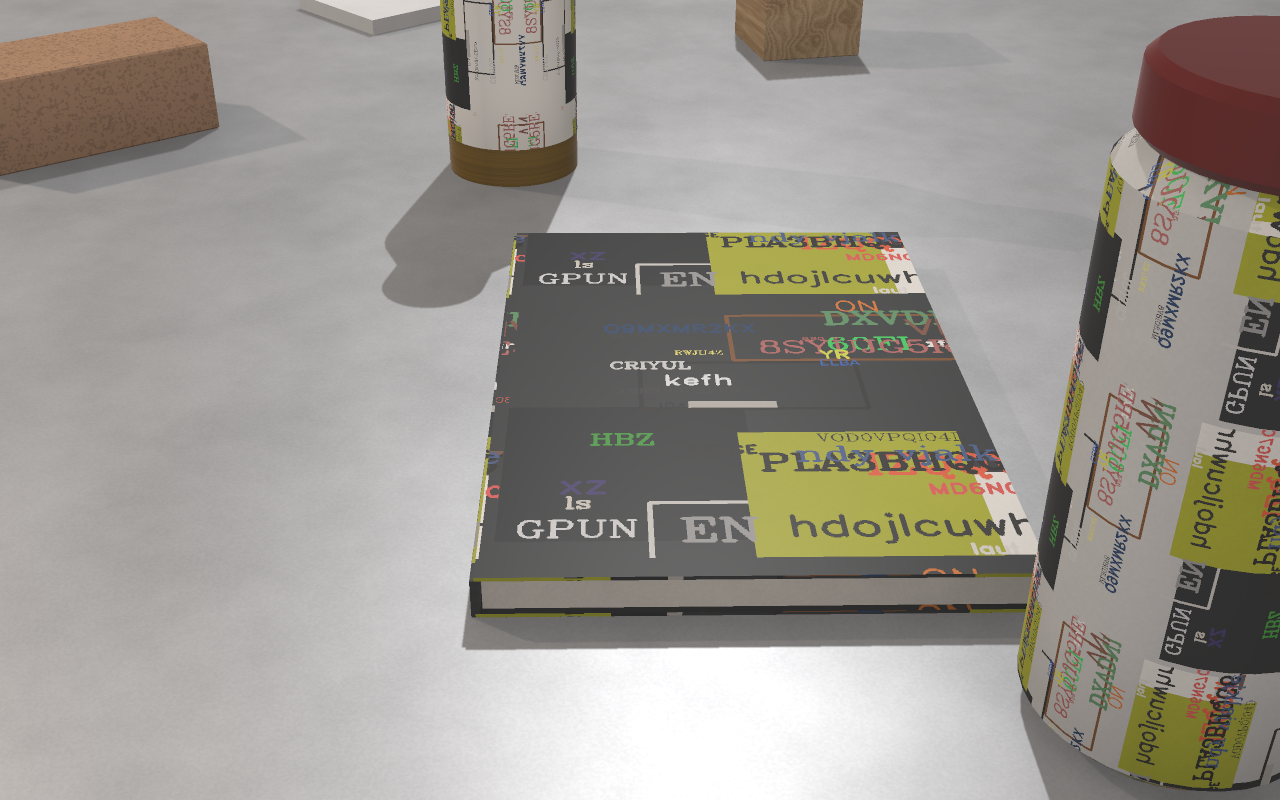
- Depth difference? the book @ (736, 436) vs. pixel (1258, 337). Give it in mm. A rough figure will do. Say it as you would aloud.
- one hundred forty-seven millimetres
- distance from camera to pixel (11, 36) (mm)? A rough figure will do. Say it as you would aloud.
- seven hundred twenty-five millimetres
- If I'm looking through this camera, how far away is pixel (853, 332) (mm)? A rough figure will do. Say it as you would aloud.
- four hundred twenty-three millimetres
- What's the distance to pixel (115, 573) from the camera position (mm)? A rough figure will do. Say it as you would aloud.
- three hundred thirty-seven millimetres
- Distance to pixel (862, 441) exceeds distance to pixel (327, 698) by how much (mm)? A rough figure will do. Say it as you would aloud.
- sixty-nine millimetres
